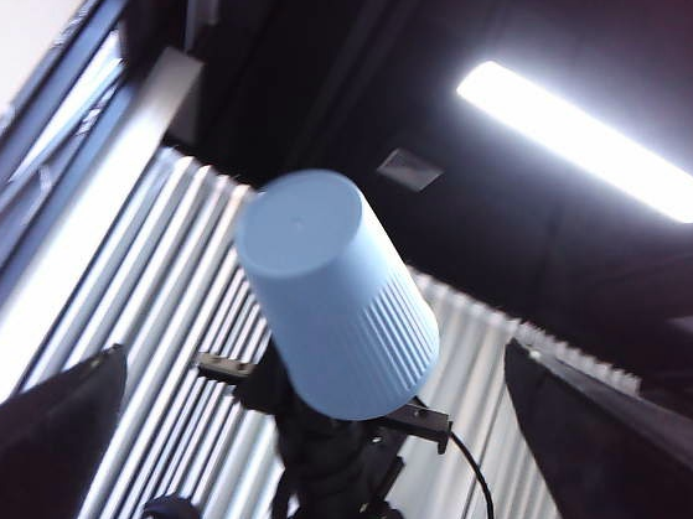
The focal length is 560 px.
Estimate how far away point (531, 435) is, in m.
0.120
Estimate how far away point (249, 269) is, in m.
0.249
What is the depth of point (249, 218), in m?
0.267
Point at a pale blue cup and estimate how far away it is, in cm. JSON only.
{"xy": [352, 325], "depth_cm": 24.5}
